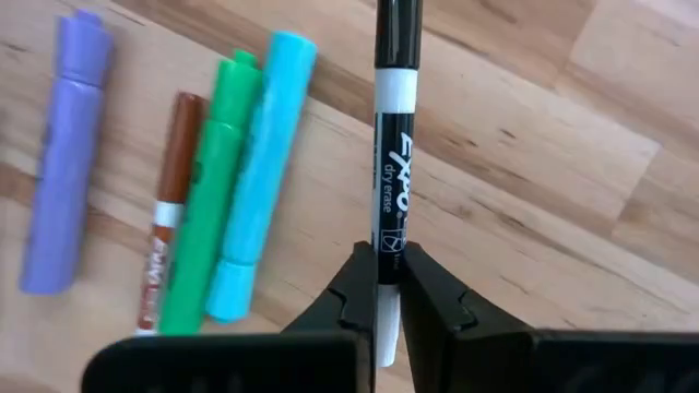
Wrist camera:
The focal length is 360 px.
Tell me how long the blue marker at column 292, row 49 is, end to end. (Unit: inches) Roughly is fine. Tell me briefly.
Probably 5 in.
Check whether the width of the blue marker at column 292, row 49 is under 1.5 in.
yep
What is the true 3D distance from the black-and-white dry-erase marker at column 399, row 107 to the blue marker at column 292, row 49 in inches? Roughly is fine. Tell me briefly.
Around 3 in.
